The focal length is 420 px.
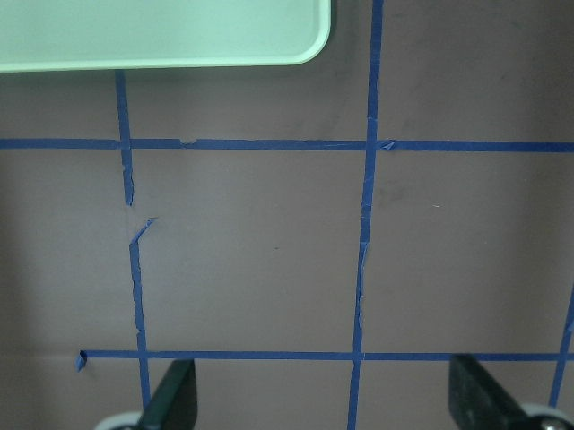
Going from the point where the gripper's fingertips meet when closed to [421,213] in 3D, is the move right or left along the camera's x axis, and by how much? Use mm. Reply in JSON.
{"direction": "right", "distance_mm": 126}

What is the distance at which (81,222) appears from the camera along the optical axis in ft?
1.414

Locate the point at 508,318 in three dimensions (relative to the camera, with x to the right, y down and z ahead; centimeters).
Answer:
(24.4, 11.3, 46.2)

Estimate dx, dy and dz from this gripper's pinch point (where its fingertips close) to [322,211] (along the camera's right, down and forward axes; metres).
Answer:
(0.023, -0.063, 0.269)

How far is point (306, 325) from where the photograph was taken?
463 millimetres

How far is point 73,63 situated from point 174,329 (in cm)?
28.9

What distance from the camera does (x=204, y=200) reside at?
0.426 meters

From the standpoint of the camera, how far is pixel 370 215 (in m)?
0.430

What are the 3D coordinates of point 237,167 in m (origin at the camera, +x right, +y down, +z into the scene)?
(-0.051, -0.050, 0.417)

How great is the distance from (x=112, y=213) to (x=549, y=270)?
0.466m

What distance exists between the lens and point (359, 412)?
49.4cm

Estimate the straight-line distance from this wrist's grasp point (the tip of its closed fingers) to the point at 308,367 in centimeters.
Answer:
33.8

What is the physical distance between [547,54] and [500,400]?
0.390 meters

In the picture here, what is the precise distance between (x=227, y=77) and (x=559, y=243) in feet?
1.254

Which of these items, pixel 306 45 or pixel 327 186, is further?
pixel 327 186

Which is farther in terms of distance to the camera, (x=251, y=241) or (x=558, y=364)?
(x=558, y=364)

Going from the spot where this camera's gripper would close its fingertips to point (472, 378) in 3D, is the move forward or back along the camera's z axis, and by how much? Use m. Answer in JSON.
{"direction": "back", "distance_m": 0.034}

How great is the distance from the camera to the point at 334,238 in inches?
17.20

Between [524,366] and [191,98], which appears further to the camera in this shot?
[524,366]

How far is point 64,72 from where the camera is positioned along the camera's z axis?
1.287 ft

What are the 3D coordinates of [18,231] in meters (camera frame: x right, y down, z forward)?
(-0.282, 0.016, 0.433)

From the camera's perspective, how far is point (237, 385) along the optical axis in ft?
1.586

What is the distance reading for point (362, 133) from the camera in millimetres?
408

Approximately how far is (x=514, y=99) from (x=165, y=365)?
464mm

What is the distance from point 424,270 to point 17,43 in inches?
18.05
